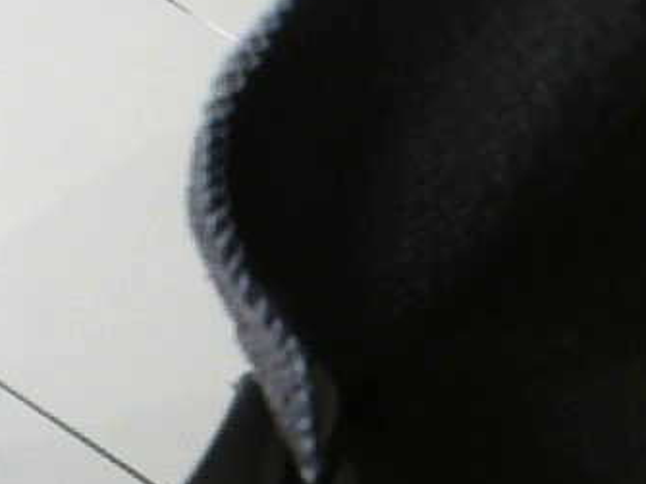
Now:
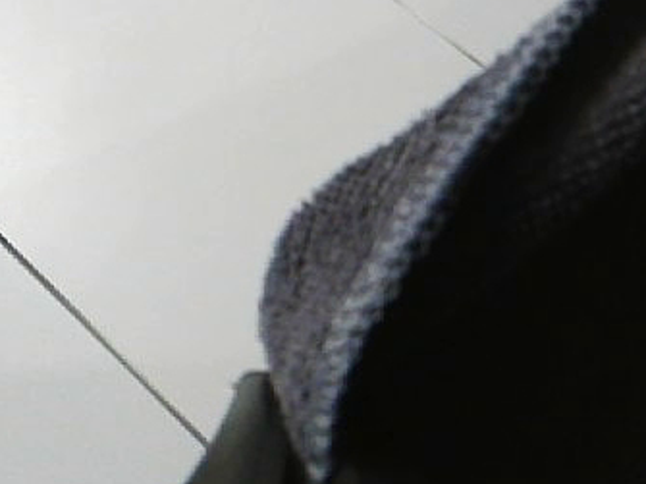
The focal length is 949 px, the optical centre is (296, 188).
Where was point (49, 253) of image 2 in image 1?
out of view
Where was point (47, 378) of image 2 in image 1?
out of view
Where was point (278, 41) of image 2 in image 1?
[159, 105]
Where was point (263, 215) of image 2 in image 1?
[172, 269]
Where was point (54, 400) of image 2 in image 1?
[6, 474]
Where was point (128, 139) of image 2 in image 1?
[33, 218]
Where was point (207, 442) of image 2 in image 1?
out of view
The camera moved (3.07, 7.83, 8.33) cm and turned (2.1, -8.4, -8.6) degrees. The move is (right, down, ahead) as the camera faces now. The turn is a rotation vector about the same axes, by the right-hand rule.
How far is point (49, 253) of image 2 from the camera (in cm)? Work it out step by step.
In image 1: out of view, so can't triangulate
Depth ≈ 83.2 cm
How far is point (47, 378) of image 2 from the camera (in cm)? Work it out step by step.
In image 1: out of view, so can't triangulate
Depth ≈ 80.0 cm
